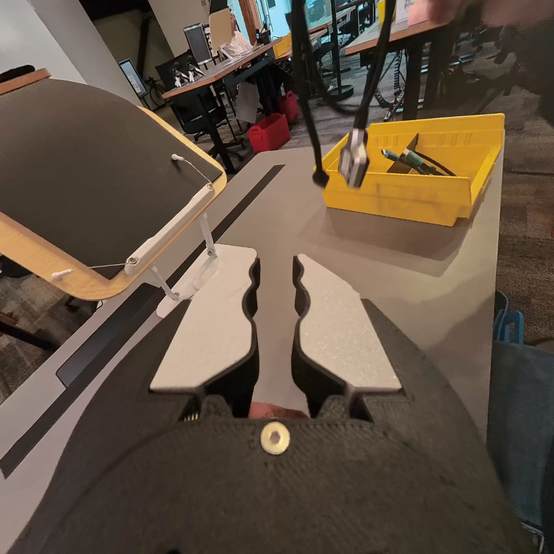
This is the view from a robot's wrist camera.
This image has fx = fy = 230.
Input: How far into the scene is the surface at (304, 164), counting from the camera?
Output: 30.0 inches
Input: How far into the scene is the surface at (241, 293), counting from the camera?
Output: 3.8 inches
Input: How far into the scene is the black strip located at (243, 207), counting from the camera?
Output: 27.8 inches
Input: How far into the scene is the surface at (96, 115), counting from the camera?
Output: 16.2 inches
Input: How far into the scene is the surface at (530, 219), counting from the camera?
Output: 46.3 inches
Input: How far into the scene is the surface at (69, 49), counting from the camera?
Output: 190.6 inches
